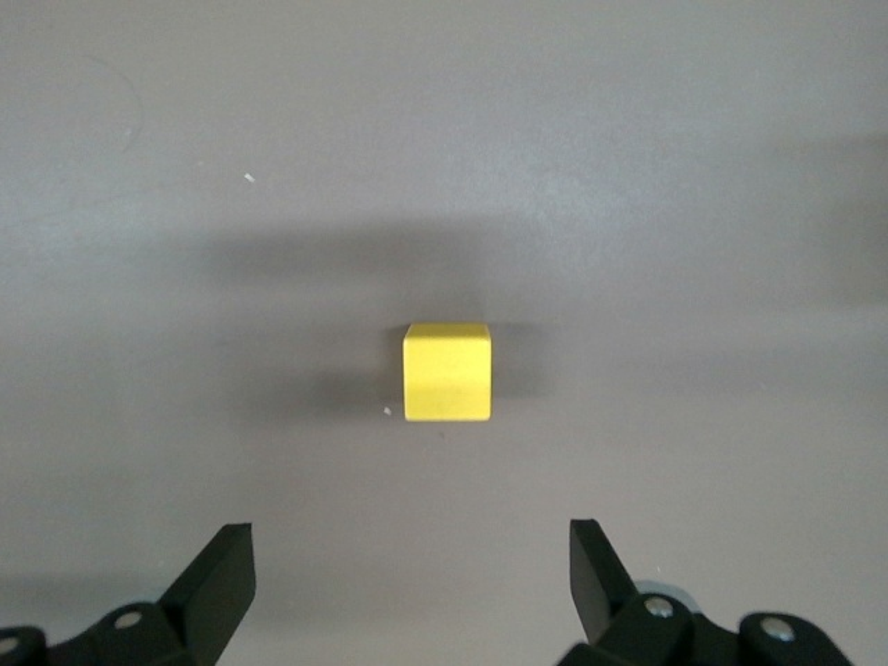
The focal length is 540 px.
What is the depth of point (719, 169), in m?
0.322
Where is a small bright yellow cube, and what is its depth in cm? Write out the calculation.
Position in the image: (448, 357)
Edge pixels: (404, 372), (490, 372)
Size in the image = 490 − 404 = 86 px
Physical size ≈ 4.8 cm
Distance from the camera = focal length × physical size ÷ size in the image = 540 × 4.8 ÷ 86 = 30.1 cm
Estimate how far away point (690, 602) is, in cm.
37.9
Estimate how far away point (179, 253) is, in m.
0.340
